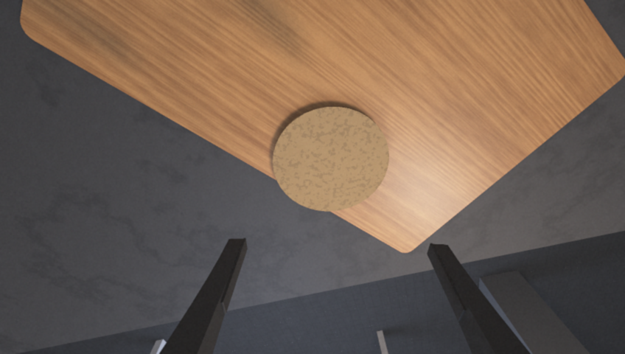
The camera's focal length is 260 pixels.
What is the depth gap between the gripper fingertips and the coaster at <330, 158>, along the approach direction only?
[A] 0.053 m [B] 0.087 m
B

how to center the jaws on the coaster? left or right, up or down, how much
Left 0.000 m; up 0.004 m

Which way is the spot at <564, 104> from the fingertips, left or right, and how far?
[A] left 0.165 m [B] right 0.165 m
B

How far past the fingertips, in the pointing direction, is the spot at <564, 104>?
[A] 0.100 m [B] 0.056 m [C] 0.031 m [D] 0.017 m
A

how far ahead along the gripper direction is the spot at <117, 298>
[A] 0.115 m [B] 0.080 m
B

Find the gripper displacement, left-right and up-down in the camera view, that aligns it with the spot at <117, 298>.
[A] left 0.223 m; up 0.162 m [B] right 0.223 m; down 0.162 m [C] left 0.223 m; down 0.162 m [D] right 0.223 m; up 0.162 m
C

